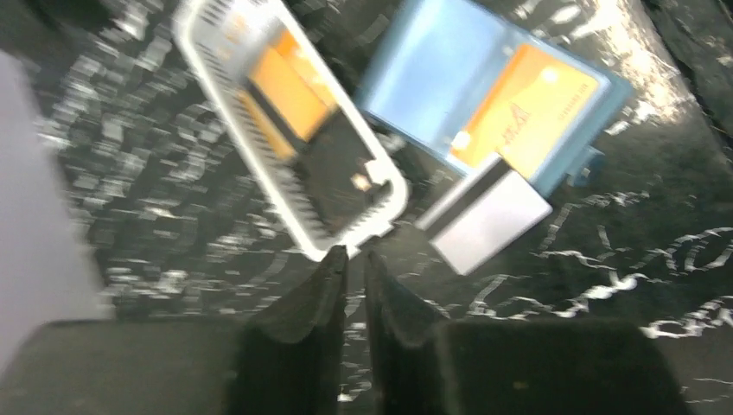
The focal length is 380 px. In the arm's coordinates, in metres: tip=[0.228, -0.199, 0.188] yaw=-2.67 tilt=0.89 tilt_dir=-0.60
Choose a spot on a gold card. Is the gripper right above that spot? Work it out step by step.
Gold card: at (538, 97)
Where the gripper would land: (463, 211)
Gap right in the picture ≈ 0.050 m
Gap up in the picture ≈ 0.080 m
Picture right, in the arm's axes = (cos(yaw), sin(yaw)) = (cos(-2.67), sin(-2.67)) = (-0.891, -0.454)
Picture up, in the arm's axes = (-sin(yaw), cos(yaw)) = (0.454, -0.891)
Move = gap right × picture right + gap up × picture up = 0.050 × (-0.891, -0.454) + 0.080 × (0.454, -0.891) = (-0.008, -0.094) m
Goal = tip + move = (0.228, -0.199) + (-0.008, -0.094) = (0.220, -0.293) m
Distance to move = √((-0.008)² + (-0.094)²) = 0.094 m
Lined up (within 0.02 m)? 0.094 ≥ 0.02, so no
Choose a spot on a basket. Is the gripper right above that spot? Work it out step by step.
Basket: at (207, 17)
Where the gripper would land: (463, 211)
Gap right in the picture ≈ -0.243 m
Gap up in the picture ≈ 0.175 m
Picture right, in the arm's axes = (cos(yaw), sin(yaw)) = (cos(-2.67), sin(-2.67)) = (-0.891, -0.454)
Picture up, in the arm's axes = (-sin(yaw), cos(yaw)) = (0.454, -0.891)
Move = gap right × picture right + gap up × picture up = -0.243 × (-0.891, -0.454) + 0.175 × (0.454, -0.891) = (0.296, -0.046) m
Goal = tip + move = (0.228, -0.199) + (0.296, -0.046) = (0.524, -0.245) m
Distance to move = √(0.296² + (-0.046)²) = 0.300 m
Lined up (within 0.02 m)? 0.300 ≥ 0.02, so no
